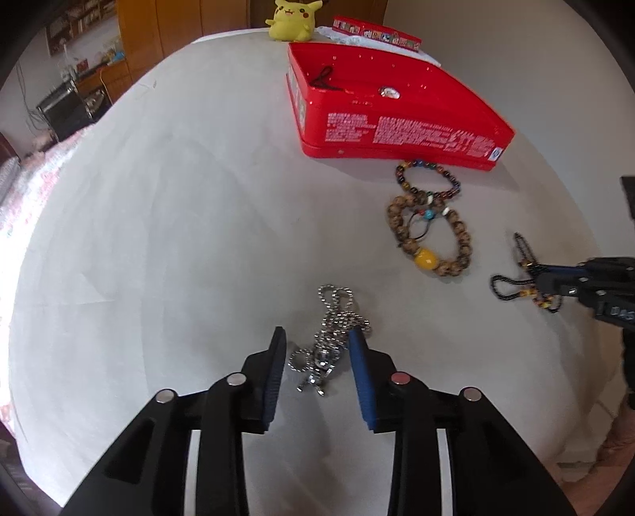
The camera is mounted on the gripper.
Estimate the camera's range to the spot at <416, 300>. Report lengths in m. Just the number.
0.148
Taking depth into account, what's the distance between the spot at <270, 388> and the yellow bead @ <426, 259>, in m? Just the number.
0.126
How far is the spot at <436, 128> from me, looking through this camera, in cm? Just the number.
18.0
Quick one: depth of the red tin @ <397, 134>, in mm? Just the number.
185
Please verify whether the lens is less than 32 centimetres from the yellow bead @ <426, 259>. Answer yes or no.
yes
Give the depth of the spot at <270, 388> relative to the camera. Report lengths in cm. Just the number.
8.0
